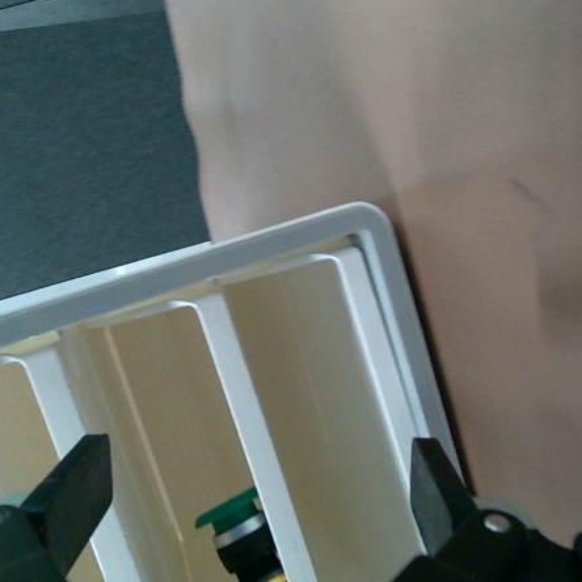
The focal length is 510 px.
tool tip to the white dividers seen at (249,412), distance please
In cm, please. Return JSON.
Answer: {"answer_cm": 5.1}
